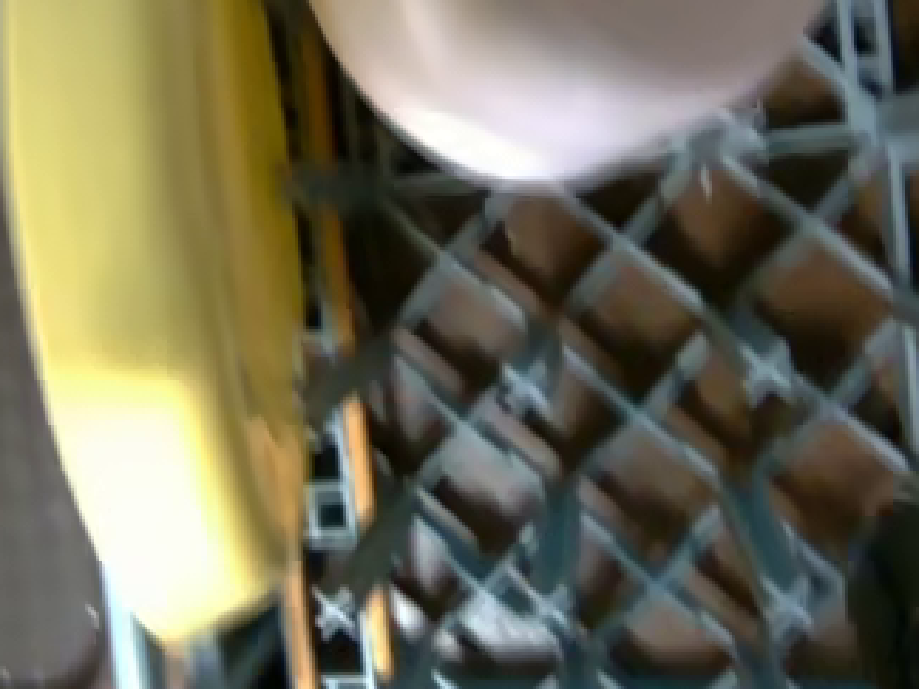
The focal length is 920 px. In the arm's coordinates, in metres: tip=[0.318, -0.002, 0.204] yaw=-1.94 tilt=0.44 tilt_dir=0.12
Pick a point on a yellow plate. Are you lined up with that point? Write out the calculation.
Yellow plate: at (140, 103)
Where the gripper would land: (528, 329)
Offset right in the image ≈ -0.045 m
Offset up in the image ≈ 0.055 m
Image right, in the arm's axes = (cos(yaw), sin(yaw)) = (cos(-1.94), sin(-1.94)) = (-0.361, -0.933)
Image up, in the arm's axes = (-sin(yaw), cos(yaw)) = (0.933, -0.361)
Move = offset right * image right + offset up * image up = -0.045 * (-0.361, -0.933) + 0.055 * (0.933, -0.361) = (0.068, 0.022) m
Target = tip + move = (0.318, -0.002) + (0.068, 0.022) = (0.386, 0.020) m
Length of the move = sqrt(0.068^2 + 0.022^2) = 0.071 m
Lined up (within 0.02 m)? 0.071 >= 0.02, so no
